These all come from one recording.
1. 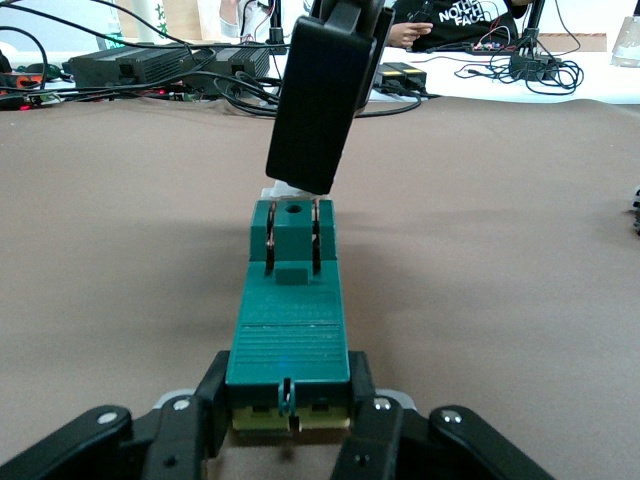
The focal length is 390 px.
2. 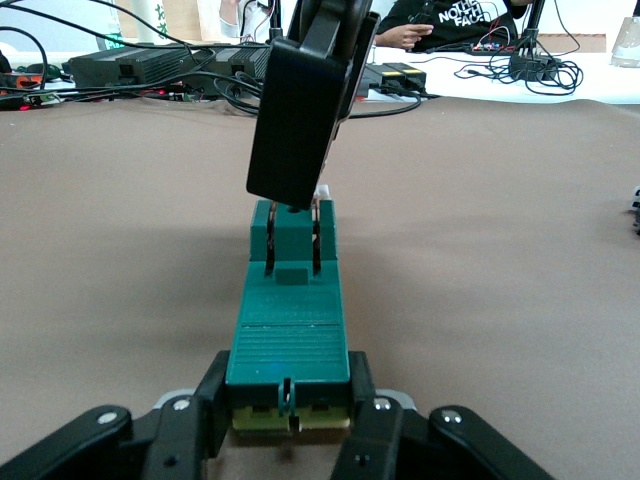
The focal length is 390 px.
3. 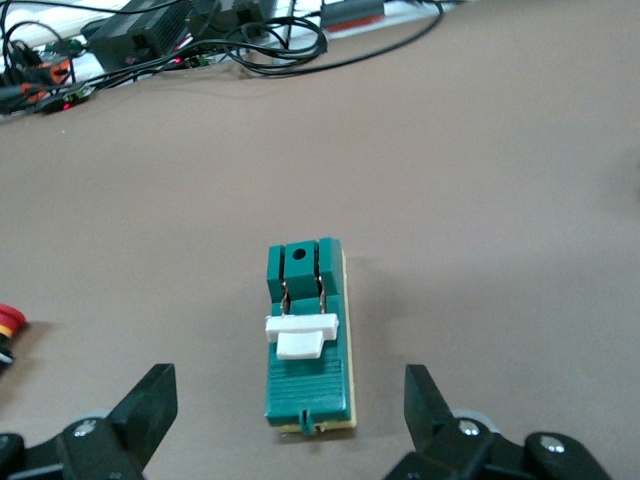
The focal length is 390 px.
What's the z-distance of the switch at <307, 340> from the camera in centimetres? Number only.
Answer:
20.4
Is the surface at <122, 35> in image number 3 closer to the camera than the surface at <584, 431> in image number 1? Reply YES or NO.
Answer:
NO
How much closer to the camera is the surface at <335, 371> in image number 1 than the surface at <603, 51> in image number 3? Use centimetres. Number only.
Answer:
24.9
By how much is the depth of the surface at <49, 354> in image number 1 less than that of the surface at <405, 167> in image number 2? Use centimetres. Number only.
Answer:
19.1
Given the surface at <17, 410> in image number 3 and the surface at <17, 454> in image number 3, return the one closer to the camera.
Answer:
surface at <17, 454> in image number 3
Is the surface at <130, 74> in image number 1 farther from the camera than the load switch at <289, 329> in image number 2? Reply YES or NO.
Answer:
YES
